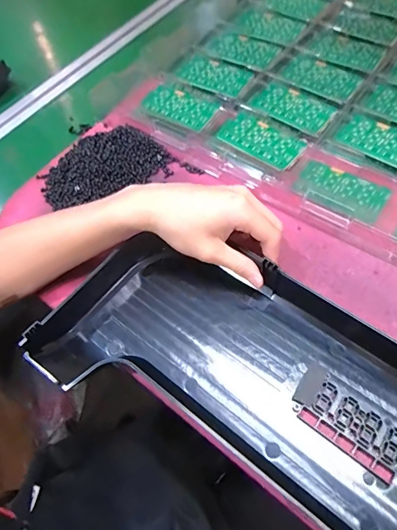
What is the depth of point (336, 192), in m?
0.417
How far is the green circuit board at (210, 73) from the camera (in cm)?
51.9
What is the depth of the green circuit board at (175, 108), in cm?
49.3
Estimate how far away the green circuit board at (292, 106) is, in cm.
47.9
